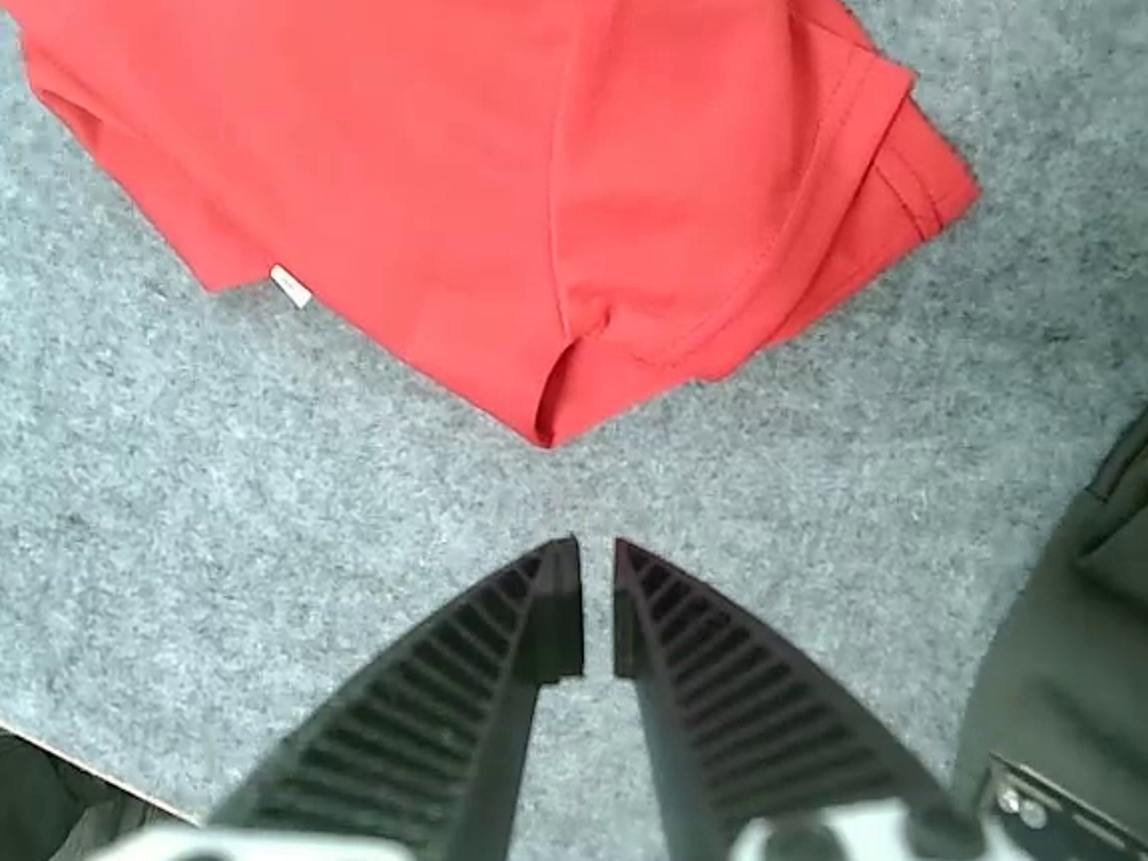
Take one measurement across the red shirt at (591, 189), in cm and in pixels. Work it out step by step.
Actual size ≈ 24.0 cm
Endpoints: (126, 189), (977, 189)
Size in the image = 977 - 126 = 851 px
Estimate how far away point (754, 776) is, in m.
0.085
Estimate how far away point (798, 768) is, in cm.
8.6
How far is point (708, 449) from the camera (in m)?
0.258
